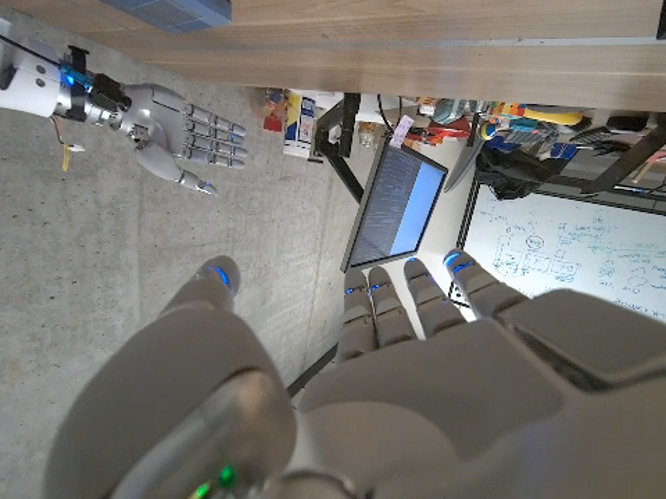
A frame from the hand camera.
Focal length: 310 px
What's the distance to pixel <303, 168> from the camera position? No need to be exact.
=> Pixel <303, 168> sits about 1.64 m away.
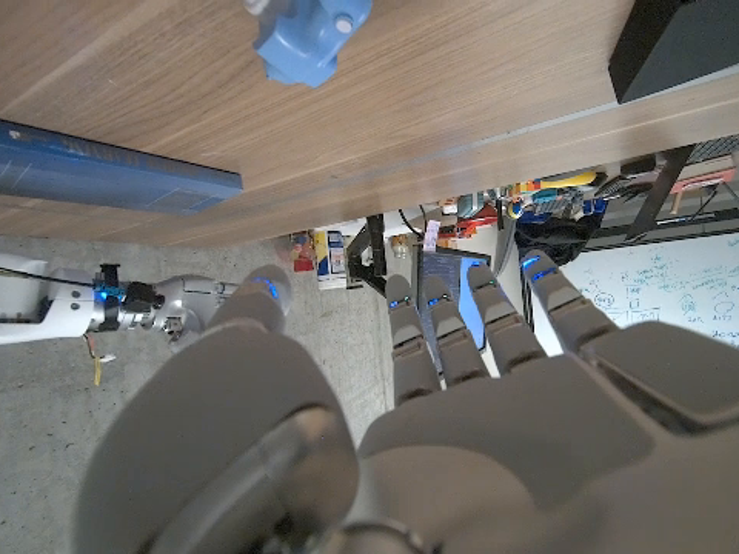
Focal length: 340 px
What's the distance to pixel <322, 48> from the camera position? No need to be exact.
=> Pixel <322, 48> sits about 0.18 m away.
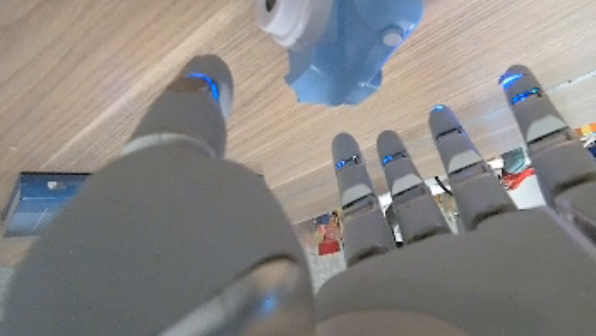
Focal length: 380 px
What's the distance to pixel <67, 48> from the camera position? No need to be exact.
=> Pixel <67, 48> sits about 0.21 m away.
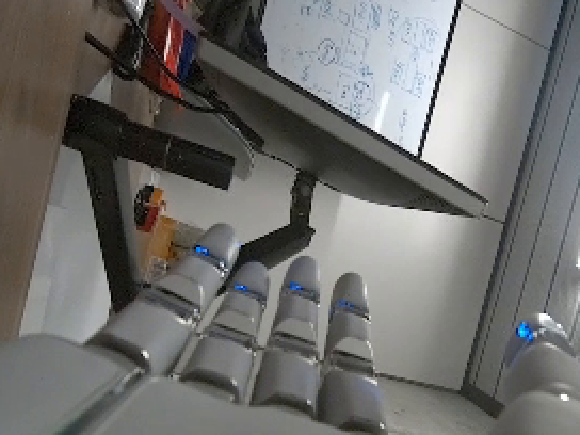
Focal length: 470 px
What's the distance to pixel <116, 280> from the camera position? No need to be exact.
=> Pixel <116, 280> sits about 0.63 m away.
